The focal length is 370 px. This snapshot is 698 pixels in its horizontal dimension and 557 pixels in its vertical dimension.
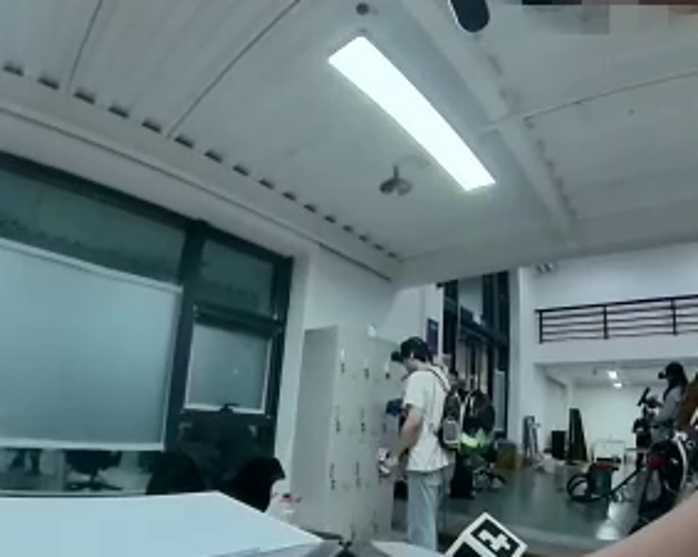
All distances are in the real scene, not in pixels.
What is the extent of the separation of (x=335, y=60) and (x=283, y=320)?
91.56 inches

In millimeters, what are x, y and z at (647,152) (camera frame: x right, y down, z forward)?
(1943, -925, 2135)

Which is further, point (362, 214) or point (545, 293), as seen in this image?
point (545, 293)

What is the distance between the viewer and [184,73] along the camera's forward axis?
1.98 m

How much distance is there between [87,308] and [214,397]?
3.852 ft

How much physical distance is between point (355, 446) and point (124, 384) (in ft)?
5.89

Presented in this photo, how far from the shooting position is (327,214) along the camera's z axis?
3453 mm

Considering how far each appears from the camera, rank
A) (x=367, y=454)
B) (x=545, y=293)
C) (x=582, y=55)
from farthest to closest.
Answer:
(x=545, y=293) → (x=367, y=454) → (x=582, y=55)

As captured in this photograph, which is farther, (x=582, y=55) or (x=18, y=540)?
(x=582, y=55)

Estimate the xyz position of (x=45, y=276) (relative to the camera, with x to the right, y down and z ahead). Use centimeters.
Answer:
(-198.7, -10.6, 209.9)

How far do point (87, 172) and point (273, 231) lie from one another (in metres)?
1.48

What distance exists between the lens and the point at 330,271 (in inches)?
139.37

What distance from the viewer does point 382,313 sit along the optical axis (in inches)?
155.97

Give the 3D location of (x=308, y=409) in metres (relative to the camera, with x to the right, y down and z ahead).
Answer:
(-0.326, 1.030, 2.809)

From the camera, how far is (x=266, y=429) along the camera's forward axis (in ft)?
9.94

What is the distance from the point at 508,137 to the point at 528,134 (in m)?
0.26

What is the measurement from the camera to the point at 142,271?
2656 mm

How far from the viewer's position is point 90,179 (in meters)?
2.41

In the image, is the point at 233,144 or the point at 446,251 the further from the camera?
the point at 446,251

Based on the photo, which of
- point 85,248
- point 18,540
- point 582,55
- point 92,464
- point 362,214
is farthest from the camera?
point 362,214

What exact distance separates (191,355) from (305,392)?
95.3 centimetres

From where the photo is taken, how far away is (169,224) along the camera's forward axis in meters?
2.88

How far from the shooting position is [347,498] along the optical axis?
2.55m
